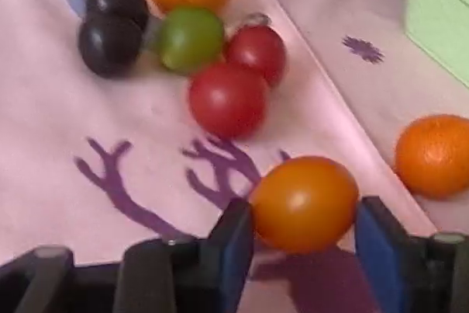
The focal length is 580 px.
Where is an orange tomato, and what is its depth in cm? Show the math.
Pixel: (305, 204)
Edges: (296, 157), (316, 252)
Size in pixels = √((316 - 296)² + (252 - 157)²) = 97 px
Physical size ≈ 2.7 cm
Depth = focal length × physical size / size in pixels = 580 × 2.7 / 97 = 16.1 cm
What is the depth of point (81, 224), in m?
0.158
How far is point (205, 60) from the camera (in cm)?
23.5
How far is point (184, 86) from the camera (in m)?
0.236
